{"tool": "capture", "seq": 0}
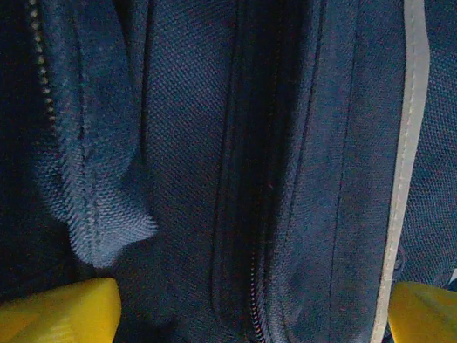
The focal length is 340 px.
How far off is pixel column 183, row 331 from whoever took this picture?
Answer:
113 mm
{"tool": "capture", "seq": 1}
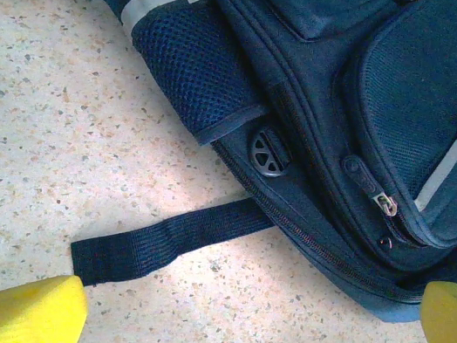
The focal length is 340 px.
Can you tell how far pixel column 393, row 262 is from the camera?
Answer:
234 mm
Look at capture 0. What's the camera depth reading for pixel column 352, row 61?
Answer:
89 mm
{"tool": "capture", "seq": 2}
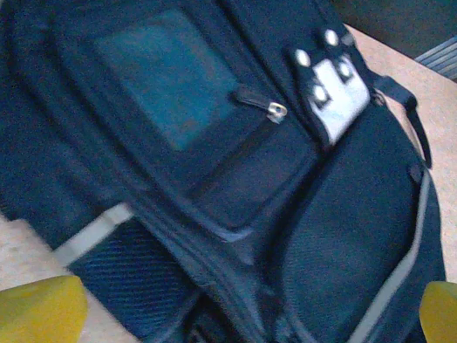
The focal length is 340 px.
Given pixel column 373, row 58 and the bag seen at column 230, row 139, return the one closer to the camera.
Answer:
the bag seen at column 230, row 139
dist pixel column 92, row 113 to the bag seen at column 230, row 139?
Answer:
85 mm
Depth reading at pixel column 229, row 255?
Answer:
217 mm
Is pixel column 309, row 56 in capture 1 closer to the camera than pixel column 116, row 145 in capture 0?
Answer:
nope
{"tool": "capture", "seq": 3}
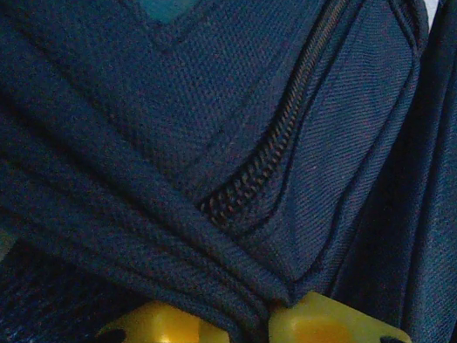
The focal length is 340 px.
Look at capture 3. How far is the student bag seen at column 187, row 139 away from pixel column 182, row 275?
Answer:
27 mm
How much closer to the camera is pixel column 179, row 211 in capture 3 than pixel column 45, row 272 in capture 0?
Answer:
25 mm
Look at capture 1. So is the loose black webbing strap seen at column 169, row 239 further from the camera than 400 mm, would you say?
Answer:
nope
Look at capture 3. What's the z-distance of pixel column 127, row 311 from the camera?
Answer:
74 mm
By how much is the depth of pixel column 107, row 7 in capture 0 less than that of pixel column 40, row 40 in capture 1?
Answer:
128 mm
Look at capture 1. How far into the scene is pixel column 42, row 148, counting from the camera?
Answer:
195 mm
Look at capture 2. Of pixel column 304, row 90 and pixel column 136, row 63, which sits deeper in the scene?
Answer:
pixel column 304, row 90
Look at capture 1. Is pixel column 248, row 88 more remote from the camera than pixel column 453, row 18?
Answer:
nope
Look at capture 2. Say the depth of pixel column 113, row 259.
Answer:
199 mm
